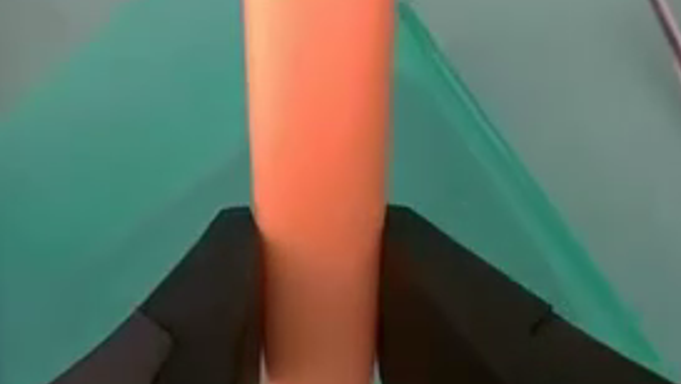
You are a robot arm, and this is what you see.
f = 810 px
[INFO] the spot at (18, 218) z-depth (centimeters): 20.2
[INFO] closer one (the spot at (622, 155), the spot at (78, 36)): spot at (622, 155)
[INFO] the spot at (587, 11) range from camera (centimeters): 17.5
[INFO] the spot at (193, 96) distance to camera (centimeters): 19.6
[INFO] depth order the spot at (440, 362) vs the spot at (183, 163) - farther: spot at (183, 163)
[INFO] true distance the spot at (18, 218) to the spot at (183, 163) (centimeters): 4.6
